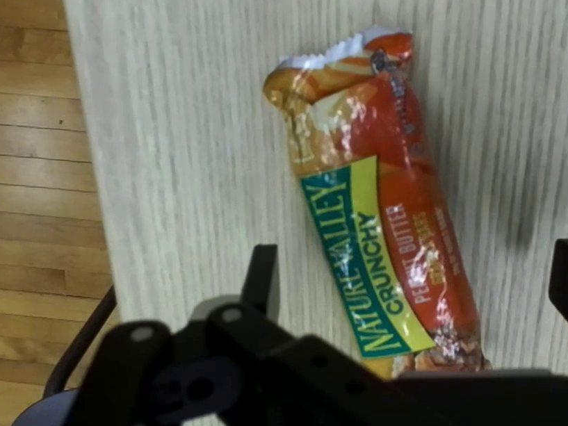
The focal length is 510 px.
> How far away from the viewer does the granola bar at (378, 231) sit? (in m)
about 0.153 m
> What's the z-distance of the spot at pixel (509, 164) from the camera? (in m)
about 0.164 m
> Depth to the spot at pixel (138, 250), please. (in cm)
about 19.5 cm
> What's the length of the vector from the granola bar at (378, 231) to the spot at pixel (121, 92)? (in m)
about 0.098 m
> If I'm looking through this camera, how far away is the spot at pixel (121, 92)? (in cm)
about 17.6 cm
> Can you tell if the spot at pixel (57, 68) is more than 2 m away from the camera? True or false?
false
